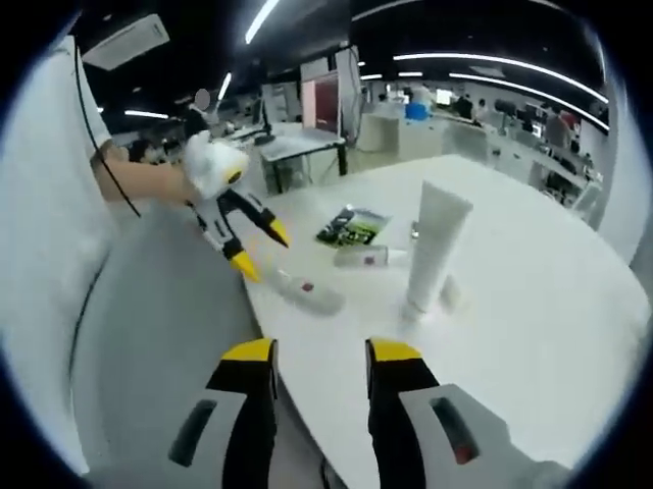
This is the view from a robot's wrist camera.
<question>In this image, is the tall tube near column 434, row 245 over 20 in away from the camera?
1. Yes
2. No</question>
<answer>2</answer>
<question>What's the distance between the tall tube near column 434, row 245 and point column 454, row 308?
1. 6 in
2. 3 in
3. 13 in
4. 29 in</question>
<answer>1</answer>
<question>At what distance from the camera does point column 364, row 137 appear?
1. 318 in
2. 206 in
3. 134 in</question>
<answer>3</answer>
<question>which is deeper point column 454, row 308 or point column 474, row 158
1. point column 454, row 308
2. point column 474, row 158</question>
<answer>2</answer>
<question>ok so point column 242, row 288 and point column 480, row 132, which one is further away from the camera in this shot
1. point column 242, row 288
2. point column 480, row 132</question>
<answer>2</answer>
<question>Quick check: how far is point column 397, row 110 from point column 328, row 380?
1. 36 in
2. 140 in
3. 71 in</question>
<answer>2</answer>
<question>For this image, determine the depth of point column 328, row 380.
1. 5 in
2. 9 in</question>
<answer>2</answer>
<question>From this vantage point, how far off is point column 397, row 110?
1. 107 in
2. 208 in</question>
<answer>1</answer>
